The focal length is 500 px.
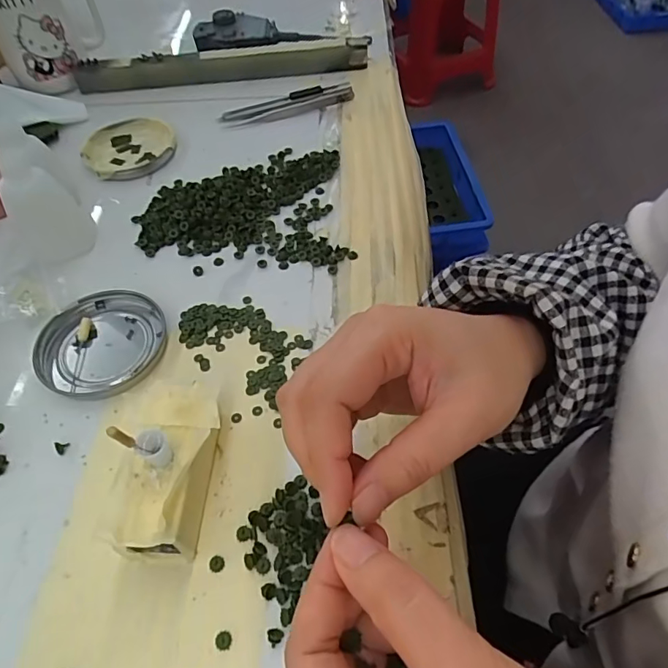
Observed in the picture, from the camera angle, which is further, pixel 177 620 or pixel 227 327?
pixel 227 327

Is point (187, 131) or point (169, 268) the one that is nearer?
point (169, 268)

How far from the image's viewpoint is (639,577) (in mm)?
214

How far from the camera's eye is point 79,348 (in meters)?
0.320

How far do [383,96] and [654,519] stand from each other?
41.3 cm

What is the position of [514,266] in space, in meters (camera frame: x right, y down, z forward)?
(0.103, -0.039, 0.283)

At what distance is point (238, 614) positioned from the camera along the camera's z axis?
0.227 metres

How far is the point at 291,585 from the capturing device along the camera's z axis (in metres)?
0.230

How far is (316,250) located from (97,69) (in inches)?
12.91

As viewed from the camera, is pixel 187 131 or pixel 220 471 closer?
pixel 220 471

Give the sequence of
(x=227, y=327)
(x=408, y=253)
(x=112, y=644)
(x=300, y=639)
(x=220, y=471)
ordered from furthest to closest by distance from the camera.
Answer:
1. (x=408, y=253)
2. (x=227, y=327)
3. (x=220, y=471)
4. (x=112, y=644)
5. (x=300, y=639)

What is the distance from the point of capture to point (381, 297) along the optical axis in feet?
1.099

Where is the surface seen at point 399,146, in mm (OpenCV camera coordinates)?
(57, -163, 431)

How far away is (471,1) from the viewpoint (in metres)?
1.964

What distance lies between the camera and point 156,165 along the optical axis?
1.405ft

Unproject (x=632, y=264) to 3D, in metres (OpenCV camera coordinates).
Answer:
(0.182, -0.043, 0.304)

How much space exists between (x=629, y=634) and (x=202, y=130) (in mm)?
483

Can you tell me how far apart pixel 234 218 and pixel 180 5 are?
0.913m

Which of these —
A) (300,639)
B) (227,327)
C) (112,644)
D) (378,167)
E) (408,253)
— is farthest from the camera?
(378,167)

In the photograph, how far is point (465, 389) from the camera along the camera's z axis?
0.637 feet

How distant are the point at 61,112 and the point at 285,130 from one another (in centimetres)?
21.9

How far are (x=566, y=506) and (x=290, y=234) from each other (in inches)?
10.91

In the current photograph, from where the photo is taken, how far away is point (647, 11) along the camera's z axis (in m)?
2.126
